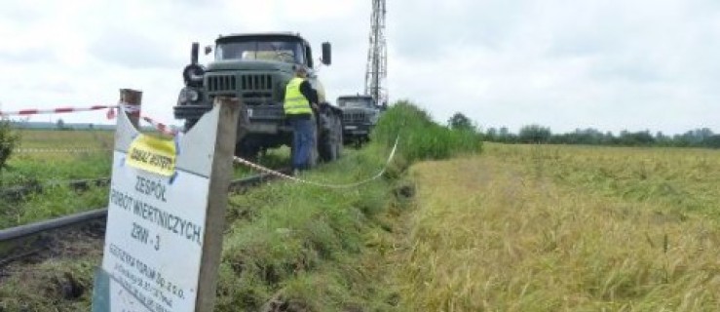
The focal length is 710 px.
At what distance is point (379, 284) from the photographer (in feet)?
17.4

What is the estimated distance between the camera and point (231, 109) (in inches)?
96.7

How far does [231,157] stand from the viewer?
2447 mm

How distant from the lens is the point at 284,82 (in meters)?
11.7

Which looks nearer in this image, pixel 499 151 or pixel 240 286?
pixel 240 286

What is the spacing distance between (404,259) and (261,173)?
18.6 feet

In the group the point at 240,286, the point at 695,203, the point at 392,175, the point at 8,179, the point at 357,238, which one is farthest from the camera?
the point at 392,175

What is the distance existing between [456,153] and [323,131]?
771 cm

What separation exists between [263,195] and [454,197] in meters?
2.15

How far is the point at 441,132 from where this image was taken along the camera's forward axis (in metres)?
20.1

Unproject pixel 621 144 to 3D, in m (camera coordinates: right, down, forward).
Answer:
(20.80, -0.89, 56.50)

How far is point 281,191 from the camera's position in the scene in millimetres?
8156

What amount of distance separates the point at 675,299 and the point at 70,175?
812 centimetres

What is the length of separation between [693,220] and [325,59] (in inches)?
292

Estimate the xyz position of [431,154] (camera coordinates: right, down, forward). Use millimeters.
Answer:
(1893, -39, 18875)

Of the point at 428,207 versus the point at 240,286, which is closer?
the point at 240,286

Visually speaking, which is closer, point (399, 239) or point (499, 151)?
point (399, 239)

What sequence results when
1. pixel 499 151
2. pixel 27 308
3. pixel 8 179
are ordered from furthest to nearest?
pixel 499 151
pixel 8 179
pixel 27 308

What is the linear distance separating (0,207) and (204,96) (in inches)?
217

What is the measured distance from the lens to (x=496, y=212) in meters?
6.79

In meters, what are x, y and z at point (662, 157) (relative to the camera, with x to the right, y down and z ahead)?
(11.86, 0.06, 27.86)

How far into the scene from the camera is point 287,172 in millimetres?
12047

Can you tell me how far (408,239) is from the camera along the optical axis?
6.48 meters
